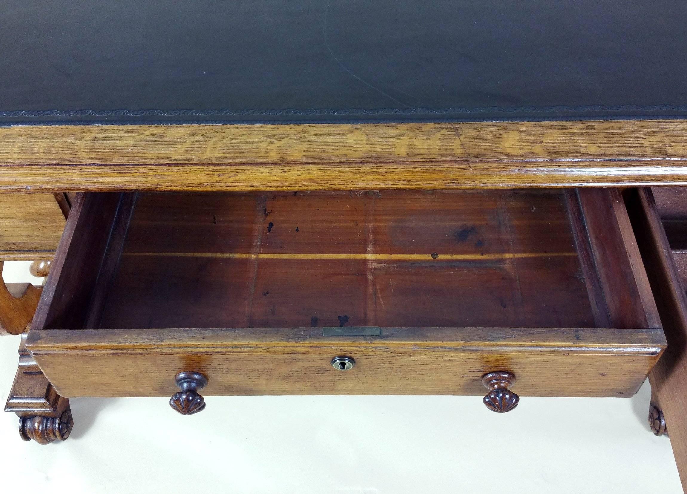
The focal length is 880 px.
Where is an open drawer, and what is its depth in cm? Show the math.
Pixel: (348, 295)
Edges: (45, 295), (646, 290)
Size in the image = √((646 - 45)² + (295 - 290)²) = 601 px
Physical size ≈ 66.0 cm
Depth = focal length · physical size / size in the image = 880 · 66.0 / 601 = 96.6 cm
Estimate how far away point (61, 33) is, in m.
1.01
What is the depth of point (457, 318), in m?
0.96
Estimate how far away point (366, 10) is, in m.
1.04
